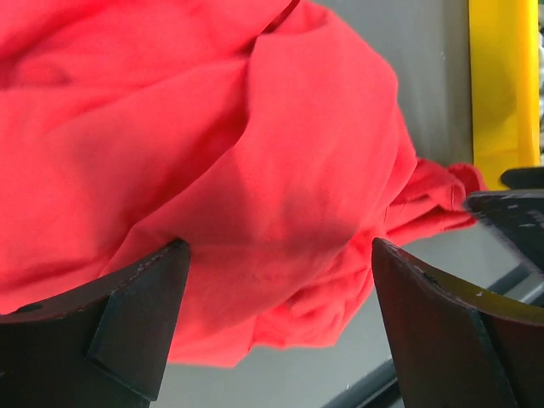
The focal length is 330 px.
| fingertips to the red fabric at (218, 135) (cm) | 5.7 |
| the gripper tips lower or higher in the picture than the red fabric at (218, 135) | lower |
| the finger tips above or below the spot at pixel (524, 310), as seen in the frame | above |
